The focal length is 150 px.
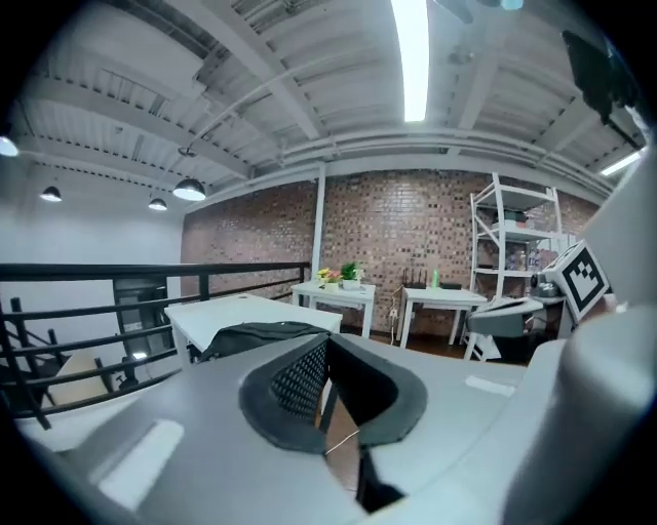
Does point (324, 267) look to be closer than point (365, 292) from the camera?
No

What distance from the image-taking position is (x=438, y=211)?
1.741 metres

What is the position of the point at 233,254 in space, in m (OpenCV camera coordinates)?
(-2.084, -0.090, 3.112)

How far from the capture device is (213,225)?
3489mm

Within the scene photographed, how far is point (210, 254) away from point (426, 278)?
4.647 metres

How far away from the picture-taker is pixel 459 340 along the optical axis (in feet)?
5.101

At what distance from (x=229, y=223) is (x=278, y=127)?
7.728ft

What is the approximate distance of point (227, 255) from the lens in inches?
125.82

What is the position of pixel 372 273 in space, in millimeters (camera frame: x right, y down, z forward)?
(602, 197, 2062)

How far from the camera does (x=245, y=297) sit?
100.9 centimetres

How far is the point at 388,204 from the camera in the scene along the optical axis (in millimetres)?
1988

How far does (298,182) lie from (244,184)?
4.099ft

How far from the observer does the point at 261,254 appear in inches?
110.19

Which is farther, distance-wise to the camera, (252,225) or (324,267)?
(252,225)

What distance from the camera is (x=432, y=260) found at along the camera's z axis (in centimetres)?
177.3

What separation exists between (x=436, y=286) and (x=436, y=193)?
1.244 metres

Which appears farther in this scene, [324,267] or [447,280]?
[324,267]

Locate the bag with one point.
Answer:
[258,332]
